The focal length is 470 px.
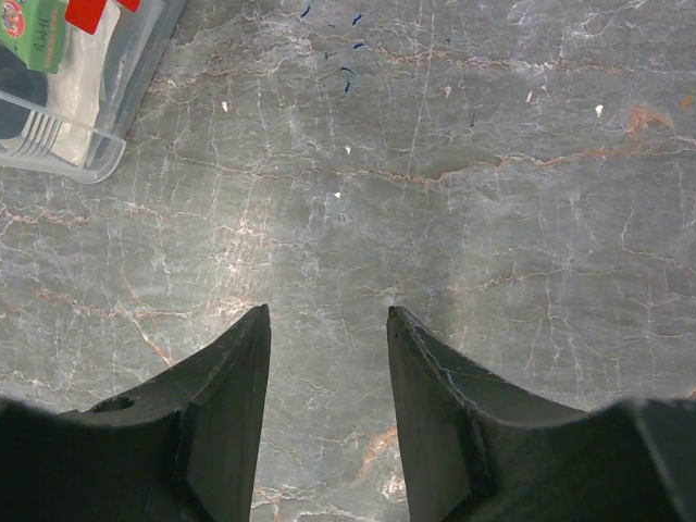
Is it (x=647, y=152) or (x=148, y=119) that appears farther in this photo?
(x=148, y=119)

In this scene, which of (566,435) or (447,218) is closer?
(566,435)

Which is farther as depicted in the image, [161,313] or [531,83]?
[161,313]

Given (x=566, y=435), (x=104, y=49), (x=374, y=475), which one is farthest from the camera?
(x=374, y=475)

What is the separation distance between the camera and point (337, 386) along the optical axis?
25.2cm

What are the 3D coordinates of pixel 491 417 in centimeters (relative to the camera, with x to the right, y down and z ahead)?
(1.9, 2.1, 6.3)

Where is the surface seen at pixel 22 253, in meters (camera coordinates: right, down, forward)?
(-0.196, -0.004, 0.275)

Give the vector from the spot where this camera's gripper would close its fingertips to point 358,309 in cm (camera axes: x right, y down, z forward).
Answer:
(1.2, 0.8, 9.9)

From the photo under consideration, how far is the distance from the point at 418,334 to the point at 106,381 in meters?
0.230

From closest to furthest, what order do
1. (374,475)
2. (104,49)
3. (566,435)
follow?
1. (566,435)
2. (104,49)
3. (374,475)

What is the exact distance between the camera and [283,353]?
255 mm

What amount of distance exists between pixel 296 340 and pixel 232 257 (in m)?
0.058

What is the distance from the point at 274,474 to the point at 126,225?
0.164 metres

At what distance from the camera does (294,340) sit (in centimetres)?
25.4

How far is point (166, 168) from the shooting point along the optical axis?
0.854ft

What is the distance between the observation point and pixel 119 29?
0.735ft

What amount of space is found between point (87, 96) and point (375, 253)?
162 millimetres

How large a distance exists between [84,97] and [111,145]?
3.3cm

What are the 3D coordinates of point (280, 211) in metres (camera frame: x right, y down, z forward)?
(-0.037, -0.027, 0.252)

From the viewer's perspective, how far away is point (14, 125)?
0.623ft

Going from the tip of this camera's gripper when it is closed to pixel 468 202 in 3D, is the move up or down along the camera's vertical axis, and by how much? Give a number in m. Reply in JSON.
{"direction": "up", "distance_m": 0.047}

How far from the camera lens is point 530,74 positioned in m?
0.233

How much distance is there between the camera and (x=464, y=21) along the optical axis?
23.6 centimetres

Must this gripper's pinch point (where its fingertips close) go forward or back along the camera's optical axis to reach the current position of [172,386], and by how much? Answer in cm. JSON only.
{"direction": "back", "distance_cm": 6.7}

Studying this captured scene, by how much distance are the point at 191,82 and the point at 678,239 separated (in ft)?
0.855

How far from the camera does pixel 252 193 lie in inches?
10.00

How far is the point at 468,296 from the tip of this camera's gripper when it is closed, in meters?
0.114
